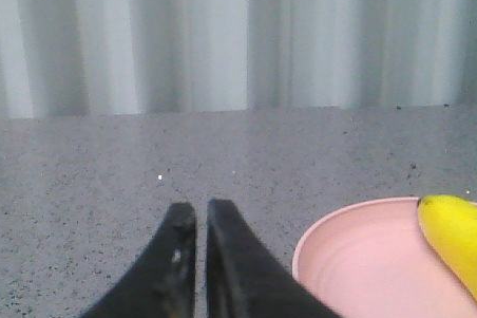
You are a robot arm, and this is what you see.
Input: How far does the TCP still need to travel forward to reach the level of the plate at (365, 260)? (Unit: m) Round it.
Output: 0.21m
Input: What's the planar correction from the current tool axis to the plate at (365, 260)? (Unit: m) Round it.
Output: right 0.12m, down 0.15m
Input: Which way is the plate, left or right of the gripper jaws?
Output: right
